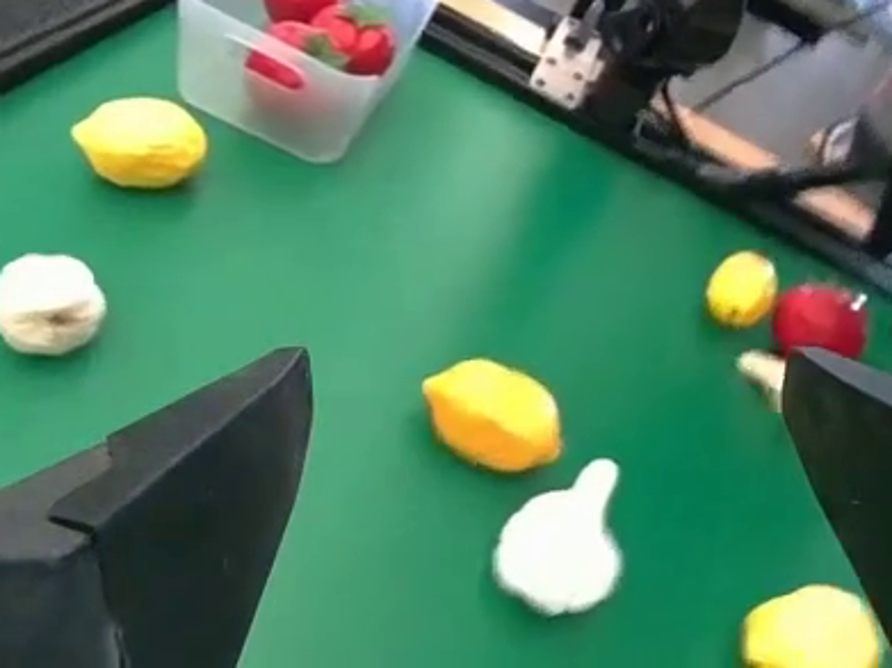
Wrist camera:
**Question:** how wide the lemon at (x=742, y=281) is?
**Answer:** 2.5 in.

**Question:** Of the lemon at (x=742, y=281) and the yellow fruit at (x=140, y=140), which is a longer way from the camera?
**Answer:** The lemon.

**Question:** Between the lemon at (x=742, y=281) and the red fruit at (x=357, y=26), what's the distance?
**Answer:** 13.8 in.

